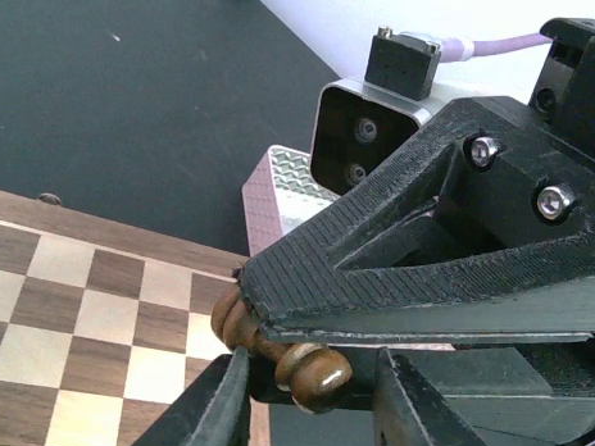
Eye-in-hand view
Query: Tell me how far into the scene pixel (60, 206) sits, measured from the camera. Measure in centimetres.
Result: 31.5
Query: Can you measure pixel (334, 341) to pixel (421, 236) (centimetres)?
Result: 5.6
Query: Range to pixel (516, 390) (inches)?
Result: 4.0
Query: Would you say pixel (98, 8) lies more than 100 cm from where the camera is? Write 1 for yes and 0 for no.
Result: 0
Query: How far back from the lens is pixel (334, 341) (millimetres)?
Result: 88
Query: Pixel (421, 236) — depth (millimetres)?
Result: 134
